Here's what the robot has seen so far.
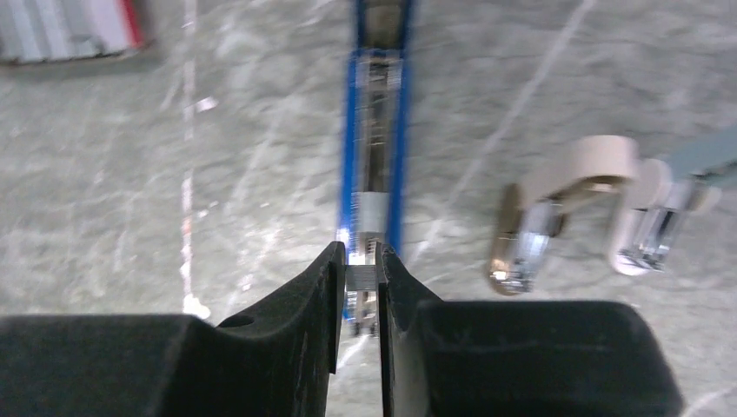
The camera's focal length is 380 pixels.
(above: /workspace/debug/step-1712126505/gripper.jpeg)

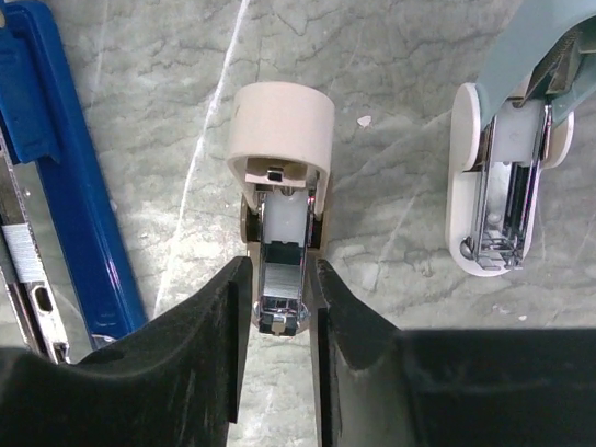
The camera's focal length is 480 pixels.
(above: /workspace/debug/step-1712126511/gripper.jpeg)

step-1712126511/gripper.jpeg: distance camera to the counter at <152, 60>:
155 millimeters
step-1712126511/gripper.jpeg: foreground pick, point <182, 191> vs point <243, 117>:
Point <243, 117>
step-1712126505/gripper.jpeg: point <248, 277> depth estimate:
223 millimeters
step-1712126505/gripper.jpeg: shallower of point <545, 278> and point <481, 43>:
Point <481, 43>
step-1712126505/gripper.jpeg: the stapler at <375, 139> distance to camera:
173 millimeters
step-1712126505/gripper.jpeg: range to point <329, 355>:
103 millimeters
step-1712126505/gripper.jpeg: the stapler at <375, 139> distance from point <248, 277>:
116 millimeters
